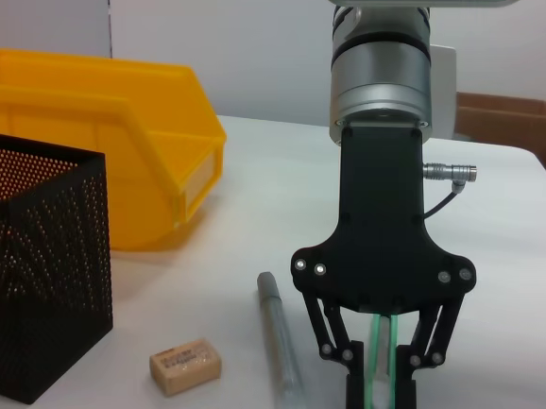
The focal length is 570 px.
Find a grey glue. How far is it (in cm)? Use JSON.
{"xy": [278, 343], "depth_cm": 32.4}
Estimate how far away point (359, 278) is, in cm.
25.7
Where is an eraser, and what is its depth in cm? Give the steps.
Position in the image: (185, 366)
Edges: (153, 379), (218, 354)
Size in the image = sqrt((218 - 153)^2 + (379 - 354)^2) = 70 px
Real size: about 3.6 cm
Depth = focal length * real size / size in the image = 570 * 3.6 / 70 = 29.3 cm
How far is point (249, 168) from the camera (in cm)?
62.9
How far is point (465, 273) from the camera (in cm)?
25.9
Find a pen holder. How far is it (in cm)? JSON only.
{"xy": [32, 258], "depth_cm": 26.8}
